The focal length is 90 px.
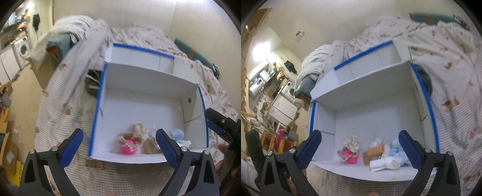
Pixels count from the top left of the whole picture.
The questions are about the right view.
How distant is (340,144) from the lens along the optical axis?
1.070 feet

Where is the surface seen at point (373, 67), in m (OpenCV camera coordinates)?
(0.057, -0.176, 0.408)

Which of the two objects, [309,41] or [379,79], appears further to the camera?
[309,41]

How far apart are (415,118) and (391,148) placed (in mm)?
106

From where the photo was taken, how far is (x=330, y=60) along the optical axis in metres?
0.772

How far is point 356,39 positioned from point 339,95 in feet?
3.565

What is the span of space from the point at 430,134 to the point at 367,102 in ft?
0.777

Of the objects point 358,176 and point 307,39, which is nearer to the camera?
point 358,176

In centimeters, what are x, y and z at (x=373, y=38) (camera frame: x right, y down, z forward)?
(14.5, -73.4, 82.5)

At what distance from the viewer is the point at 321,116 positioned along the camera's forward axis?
326mm

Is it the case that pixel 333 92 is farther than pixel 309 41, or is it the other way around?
pixel 309 41

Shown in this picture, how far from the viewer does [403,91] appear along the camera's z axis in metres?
0.273

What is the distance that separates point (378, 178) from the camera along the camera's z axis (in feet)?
0.425

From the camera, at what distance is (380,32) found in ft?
2.630

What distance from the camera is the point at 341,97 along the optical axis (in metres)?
0.308

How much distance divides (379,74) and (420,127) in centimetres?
18.1

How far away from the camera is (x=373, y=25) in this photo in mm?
891
